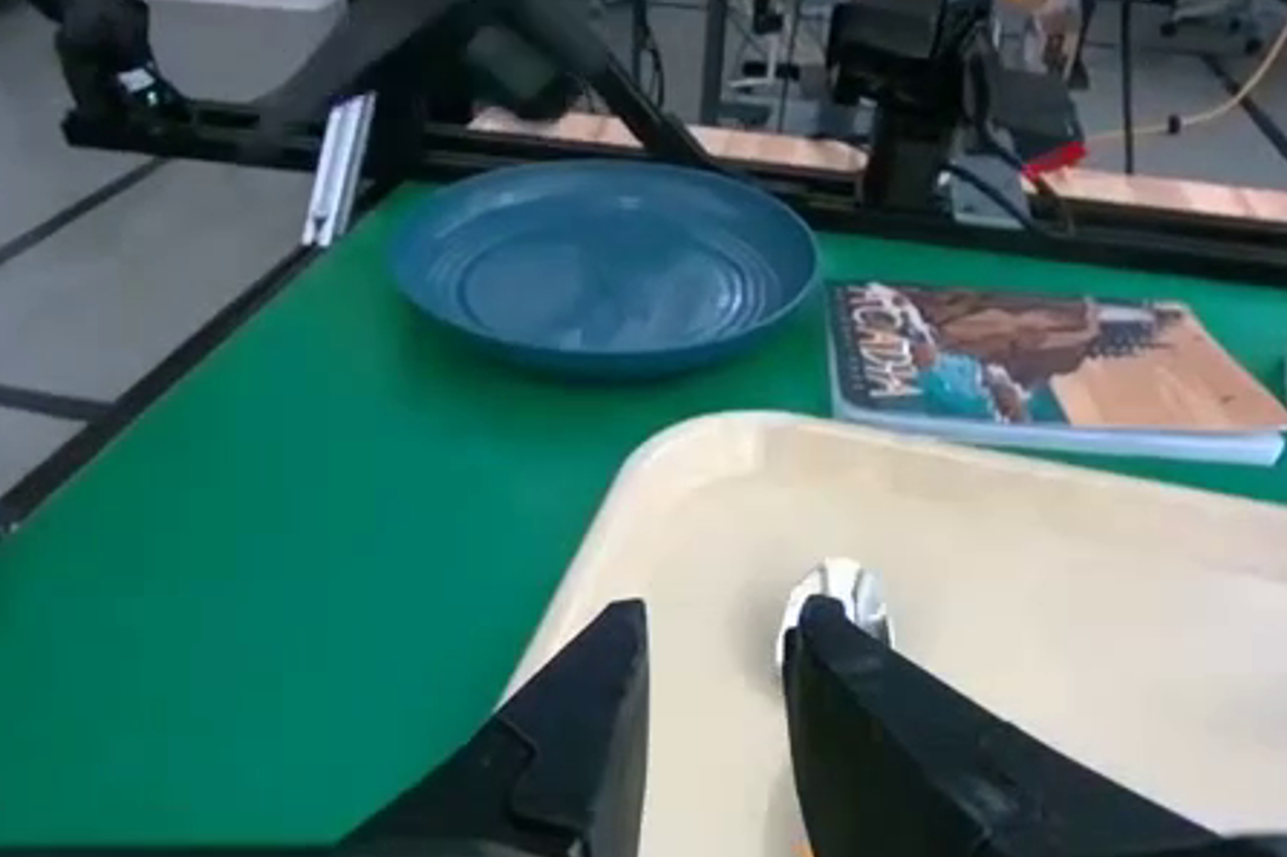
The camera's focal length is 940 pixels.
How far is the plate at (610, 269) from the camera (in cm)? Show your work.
Real span ~ 23.6 cm
Edges: (393, 269), (815, 269)
Apparent span = 815 - 393 = 422 px
Distance = focal length * real span / apparent span = 940 * 23.6 / 422 = 52.6 cm
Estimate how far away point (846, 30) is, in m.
0.56
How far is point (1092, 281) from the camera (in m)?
0.59
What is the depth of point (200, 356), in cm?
49.5
